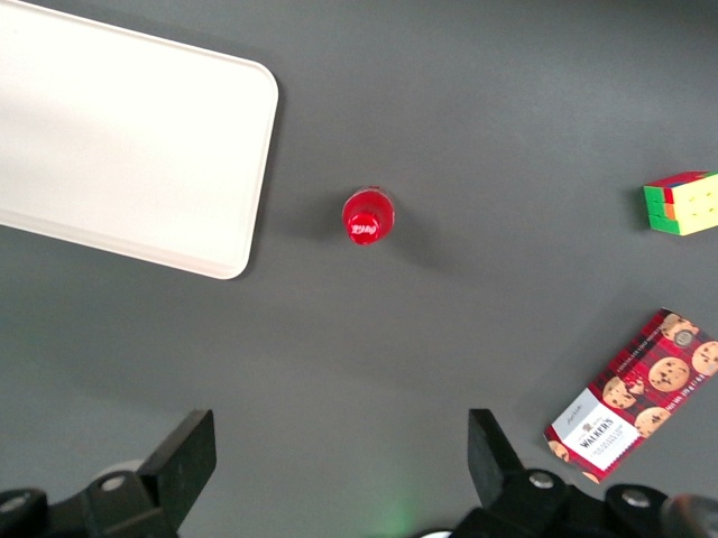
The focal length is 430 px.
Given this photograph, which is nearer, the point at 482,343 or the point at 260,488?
the point at 482,343

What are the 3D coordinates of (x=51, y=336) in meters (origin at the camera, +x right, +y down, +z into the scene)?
(-0.439, 0.095, 0.600)

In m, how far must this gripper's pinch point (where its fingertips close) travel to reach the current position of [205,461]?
0.045

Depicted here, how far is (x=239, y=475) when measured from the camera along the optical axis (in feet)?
2.115

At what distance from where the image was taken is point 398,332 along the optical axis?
580 millimetres

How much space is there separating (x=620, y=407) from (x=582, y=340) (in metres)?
0.094

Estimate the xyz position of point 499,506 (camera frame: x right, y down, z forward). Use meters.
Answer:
(0.028, 0.049, 0.088)

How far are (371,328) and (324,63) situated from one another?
0.335m

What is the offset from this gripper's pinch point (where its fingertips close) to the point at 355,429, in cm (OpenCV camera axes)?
(-0.4, 17.7, 46.3)

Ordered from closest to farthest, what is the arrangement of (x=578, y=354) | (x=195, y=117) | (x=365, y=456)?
(x=195, y=117), (x=578, y=354), (x=365, y=456)

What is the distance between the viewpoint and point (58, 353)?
606 mm

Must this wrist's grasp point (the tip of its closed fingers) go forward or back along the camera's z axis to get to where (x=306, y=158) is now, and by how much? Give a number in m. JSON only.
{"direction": "forward", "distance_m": 0.374}

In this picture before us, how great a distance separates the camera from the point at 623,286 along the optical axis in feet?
1.815

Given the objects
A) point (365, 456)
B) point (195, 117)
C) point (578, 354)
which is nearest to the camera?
point (195, 117)

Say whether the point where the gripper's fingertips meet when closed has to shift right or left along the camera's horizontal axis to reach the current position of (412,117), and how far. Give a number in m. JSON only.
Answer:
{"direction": "right", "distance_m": 0.066}

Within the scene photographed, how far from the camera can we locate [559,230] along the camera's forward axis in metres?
0.539

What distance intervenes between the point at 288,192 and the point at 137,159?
0.193 m

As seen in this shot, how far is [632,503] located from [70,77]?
2.138 ft

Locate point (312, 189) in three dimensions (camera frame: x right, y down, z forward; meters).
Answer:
(-0.065, -0.099, 0.538)

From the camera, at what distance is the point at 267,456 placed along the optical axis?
635 millimetres

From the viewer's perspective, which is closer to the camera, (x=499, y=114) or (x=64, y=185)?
(x=499, y=114)

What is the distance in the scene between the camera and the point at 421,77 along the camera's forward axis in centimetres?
50.2

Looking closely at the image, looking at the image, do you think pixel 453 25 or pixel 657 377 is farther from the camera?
pixel 657 377

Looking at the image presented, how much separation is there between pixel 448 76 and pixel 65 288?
0.568 m

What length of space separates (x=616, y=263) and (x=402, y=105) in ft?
1.100

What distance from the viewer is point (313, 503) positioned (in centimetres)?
65.3

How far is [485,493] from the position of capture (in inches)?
4.61
